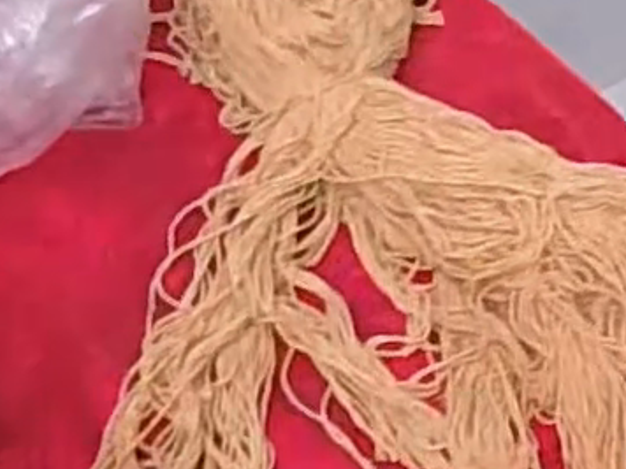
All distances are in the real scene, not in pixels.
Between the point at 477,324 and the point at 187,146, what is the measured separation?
0.623ft

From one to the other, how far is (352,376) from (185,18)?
9.72 inches

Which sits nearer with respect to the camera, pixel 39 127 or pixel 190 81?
pixel 39 127

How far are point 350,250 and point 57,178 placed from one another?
0.153m

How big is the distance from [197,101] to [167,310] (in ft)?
0.435

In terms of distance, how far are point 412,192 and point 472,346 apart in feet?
0.255

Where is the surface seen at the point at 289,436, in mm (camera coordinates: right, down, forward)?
(-10, 87, 457)

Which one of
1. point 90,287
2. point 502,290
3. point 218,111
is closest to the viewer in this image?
point 502,290

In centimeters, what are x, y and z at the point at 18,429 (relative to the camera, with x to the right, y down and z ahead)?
(-12.8, 8.6, 48.2)

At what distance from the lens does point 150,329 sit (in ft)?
1.644

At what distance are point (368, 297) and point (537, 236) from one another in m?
0.088

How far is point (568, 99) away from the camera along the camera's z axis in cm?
59.0

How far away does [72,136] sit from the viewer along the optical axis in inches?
22.36

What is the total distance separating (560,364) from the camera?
0.458 meters

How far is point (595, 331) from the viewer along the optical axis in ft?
1.513

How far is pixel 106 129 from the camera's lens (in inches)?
22.60

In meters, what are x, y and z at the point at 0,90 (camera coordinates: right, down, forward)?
(-0.148, -0.068, 0.536)

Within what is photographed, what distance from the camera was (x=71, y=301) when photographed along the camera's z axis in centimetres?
51.7

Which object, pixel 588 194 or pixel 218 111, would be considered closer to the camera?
pixel 588 194

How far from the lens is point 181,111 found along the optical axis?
0.586 metres

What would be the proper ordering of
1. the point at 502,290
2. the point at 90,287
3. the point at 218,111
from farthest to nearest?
the point at 218,111 → the point at 90,287 → the point at 502,290

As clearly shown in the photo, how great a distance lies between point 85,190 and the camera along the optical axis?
1.817 ft

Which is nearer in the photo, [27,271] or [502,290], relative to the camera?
[502,290]
